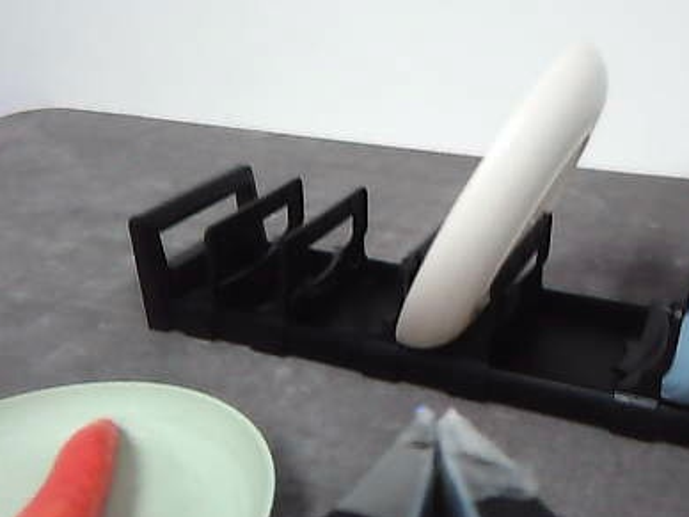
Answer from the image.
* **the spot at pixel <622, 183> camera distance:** 72.7 cm
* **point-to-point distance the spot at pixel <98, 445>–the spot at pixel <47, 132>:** 66.1 cm
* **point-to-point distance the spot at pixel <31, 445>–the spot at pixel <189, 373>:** 9.6 cm
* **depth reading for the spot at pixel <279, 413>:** 44.4 cm
